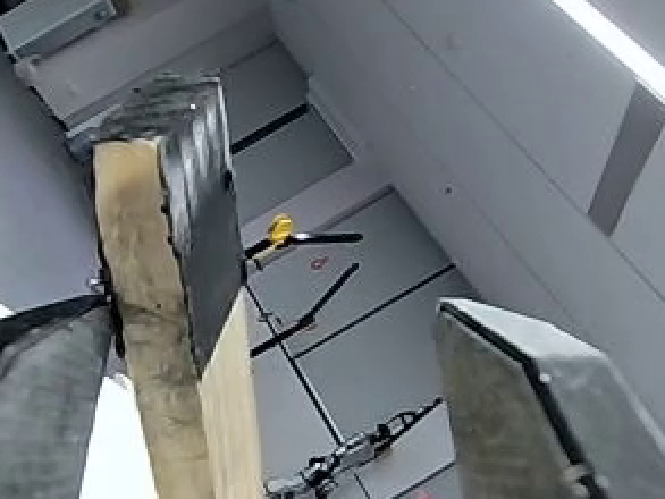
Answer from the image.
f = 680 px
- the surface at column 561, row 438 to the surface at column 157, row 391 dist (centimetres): 6.7
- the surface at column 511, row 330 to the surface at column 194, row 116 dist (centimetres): 5.6
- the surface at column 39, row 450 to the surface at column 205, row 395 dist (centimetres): 4.3
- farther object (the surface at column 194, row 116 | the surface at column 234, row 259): surface at column 234, row 259
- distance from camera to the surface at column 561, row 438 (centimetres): 6.1
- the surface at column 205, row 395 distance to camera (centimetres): 11.1
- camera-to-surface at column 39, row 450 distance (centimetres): 6.9
